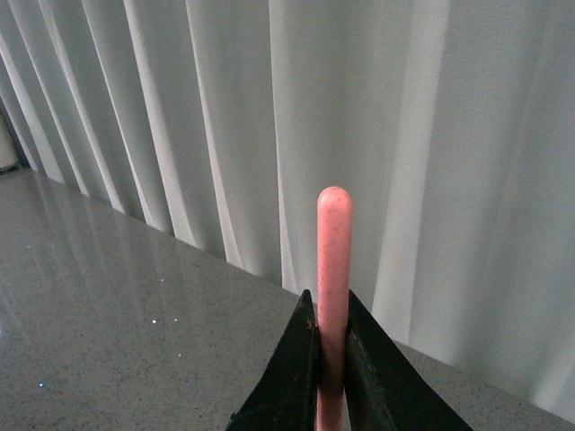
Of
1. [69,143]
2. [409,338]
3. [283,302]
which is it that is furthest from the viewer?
[69,143]

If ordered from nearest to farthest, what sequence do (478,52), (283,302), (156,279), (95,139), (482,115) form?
(478,52) → (482,115) → (283,302) → (156,279) → (95,139)

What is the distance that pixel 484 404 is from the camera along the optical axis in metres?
0.37

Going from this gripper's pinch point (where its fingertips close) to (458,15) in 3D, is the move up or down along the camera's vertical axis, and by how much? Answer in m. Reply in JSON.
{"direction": "up", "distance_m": 0.184}

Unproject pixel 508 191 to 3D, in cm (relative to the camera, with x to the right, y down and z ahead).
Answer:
(22.0, -2.8, 35.4)

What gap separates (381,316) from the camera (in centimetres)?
50.2

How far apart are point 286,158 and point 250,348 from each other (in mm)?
254

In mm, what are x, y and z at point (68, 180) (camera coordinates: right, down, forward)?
(-610, -111, 986)

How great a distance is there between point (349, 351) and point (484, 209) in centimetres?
34.1

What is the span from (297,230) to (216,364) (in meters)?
0.21

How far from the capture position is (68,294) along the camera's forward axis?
1.939ft

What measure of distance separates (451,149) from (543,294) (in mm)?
198

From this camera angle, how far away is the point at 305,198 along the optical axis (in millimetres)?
485

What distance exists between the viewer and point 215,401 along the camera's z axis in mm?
402

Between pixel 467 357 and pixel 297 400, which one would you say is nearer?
pixel 297 400

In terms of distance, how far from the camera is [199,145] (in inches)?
22.82

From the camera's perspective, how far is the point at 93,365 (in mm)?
457

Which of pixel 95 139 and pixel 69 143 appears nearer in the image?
pixel 95 139

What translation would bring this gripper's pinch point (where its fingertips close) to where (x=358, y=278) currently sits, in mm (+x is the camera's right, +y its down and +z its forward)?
(96, 65, 432)

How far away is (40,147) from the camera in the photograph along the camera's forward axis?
0.95 meters

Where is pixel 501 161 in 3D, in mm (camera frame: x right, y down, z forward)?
(202, -56, 335)

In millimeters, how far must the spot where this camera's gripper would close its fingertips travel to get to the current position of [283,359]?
31

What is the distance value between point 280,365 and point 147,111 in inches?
23.40

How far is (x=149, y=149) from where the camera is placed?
66.1cm

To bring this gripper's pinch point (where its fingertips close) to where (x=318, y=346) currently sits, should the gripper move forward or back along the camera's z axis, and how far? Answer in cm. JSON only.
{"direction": "back", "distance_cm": 1.7}

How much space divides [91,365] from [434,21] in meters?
0.54

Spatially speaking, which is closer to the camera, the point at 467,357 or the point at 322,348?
the point at 322,348
